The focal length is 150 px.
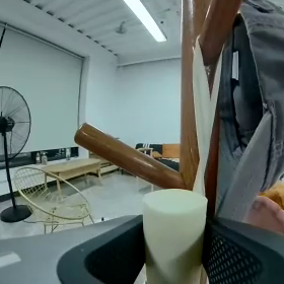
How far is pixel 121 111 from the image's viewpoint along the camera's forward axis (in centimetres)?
380.9

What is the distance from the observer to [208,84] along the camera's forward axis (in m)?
0.10

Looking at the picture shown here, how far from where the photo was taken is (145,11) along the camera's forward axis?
1.63m

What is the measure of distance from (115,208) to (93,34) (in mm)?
3162

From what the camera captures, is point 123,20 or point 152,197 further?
point 123,20

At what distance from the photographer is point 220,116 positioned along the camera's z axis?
0.09 metres

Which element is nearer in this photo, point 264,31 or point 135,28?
point 264,31

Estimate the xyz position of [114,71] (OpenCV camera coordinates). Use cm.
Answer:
(-74.0, -174.8, 371.1)

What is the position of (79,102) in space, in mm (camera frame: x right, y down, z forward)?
(-1335, -834, 3206)

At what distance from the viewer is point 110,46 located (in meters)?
3.23

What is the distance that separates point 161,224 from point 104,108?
3723mm

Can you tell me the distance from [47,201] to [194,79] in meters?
2.40

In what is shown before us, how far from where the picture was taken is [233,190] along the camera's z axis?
8.7 centimetres

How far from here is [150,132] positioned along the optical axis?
354.4 centimetres

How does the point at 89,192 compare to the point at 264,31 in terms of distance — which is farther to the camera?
the point at 89,192

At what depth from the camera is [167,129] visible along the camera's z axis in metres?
3.38

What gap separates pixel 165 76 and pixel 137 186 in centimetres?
245.4
